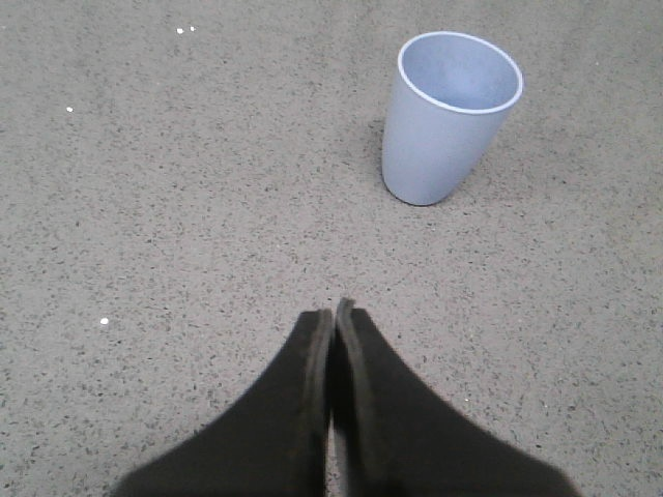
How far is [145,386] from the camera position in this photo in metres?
0.28

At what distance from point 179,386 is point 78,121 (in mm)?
225

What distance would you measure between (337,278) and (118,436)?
153 millimetres

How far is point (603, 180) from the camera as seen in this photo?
421 mm

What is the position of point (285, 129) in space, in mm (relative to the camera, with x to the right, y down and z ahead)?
(-38, -77, 410)

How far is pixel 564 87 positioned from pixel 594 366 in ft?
0.93

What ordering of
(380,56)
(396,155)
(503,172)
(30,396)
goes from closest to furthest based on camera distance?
(30,396) < (396,155) < (503,172) < (380,56)

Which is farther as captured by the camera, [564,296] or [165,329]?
[564,296]

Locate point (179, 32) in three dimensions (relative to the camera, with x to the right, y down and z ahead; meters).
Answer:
(-0.139, -0.176, 0.465)

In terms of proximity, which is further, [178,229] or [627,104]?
[627,104]

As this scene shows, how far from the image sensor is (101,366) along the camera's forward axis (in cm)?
28.4

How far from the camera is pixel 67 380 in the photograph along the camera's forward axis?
278 millimetres

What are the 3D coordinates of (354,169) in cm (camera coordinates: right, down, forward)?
(1.7, -4.4, 39.4)

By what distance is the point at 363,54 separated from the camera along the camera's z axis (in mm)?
482

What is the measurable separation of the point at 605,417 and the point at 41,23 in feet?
1.73

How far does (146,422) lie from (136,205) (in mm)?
146

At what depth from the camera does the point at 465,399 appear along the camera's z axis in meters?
0.30

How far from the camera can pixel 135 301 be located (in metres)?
0.31

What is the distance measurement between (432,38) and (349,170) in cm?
11.3

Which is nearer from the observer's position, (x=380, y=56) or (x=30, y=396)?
(x=30, y=396)

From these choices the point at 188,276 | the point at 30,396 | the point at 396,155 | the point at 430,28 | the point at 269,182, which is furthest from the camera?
the point at 430,28

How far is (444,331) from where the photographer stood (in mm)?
323

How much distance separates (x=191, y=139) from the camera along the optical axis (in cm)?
39.1
